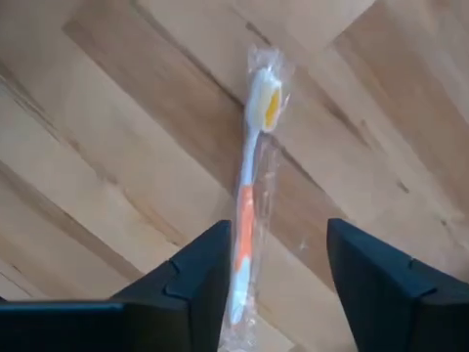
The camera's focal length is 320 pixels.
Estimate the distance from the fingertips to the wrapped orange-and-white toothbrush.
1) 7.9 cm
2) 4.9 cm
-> 1) 7.9 cm
